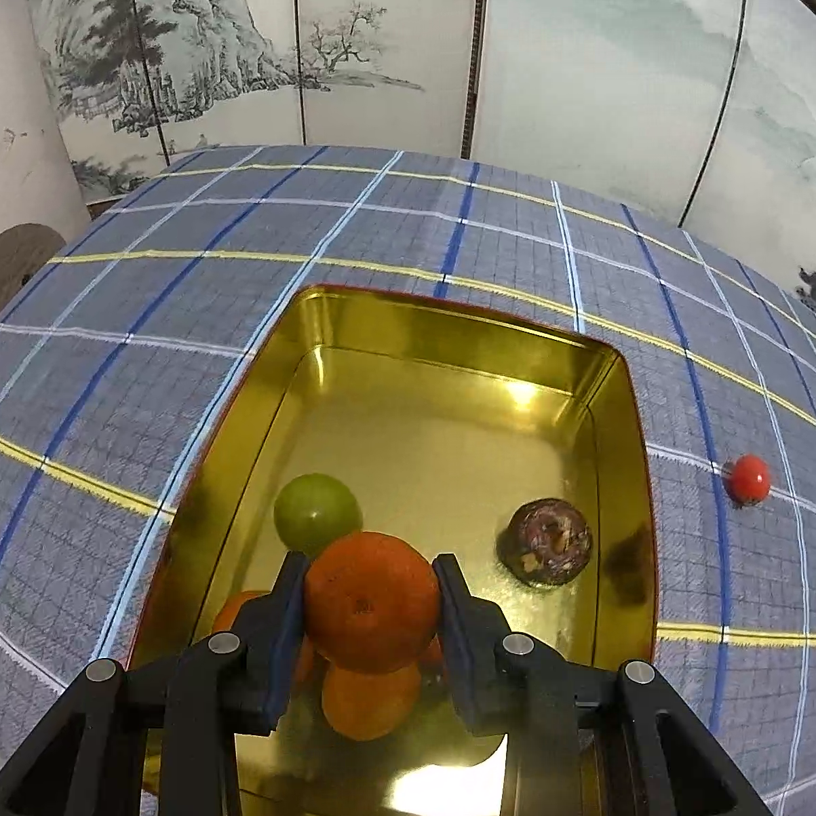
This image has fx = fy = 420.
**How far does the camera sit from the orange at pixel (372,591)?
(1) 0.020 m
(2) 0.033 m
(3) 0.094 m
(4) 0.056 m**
3

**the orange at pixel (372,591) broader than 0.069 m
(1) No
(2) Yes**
1

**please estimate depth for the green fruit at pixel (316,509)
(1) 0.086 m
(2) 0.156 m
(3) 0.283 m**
2

